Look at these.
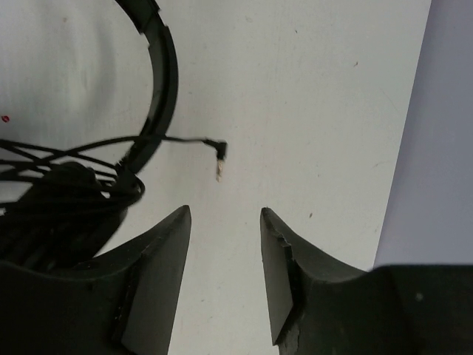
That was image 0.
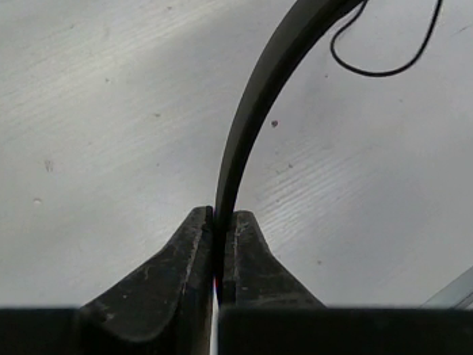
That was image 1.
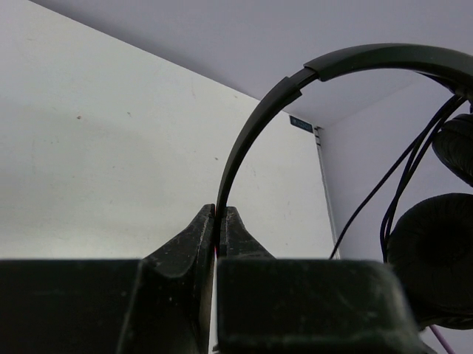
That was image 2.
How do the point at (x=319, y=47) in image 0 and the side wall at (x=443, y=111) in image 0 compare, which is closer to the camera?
The point at (x=319, y=47) in image 0 is in front.
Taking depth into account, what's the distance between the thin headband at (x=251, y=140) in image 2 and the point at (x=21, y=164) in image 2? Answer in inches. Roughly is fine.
They're about 18 in apart.
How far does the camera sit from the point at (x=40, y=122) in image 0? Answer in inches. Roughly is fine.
Close to 7 in.
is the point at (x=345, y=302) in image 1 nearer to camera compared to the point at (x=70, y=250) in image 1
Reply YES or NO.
NO
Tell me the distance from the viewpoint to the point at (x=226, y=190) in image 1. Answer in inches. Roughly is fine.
Close to 5 in.
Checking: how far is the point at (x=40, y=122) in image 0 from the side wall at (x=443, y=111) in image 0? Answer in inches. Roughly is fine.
About 21 in, straight-line.
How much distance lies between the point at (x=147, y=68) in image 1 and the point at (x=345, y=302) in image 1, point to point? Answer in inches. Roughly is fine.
Roughly 8 in.
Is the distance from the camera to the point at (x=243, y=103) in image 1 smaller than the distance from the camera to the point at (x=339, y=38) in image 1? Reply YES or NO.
YES
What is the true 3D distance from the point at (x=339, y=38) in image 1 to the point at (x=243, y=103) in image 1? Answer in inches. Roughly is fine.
Close to 10 in.
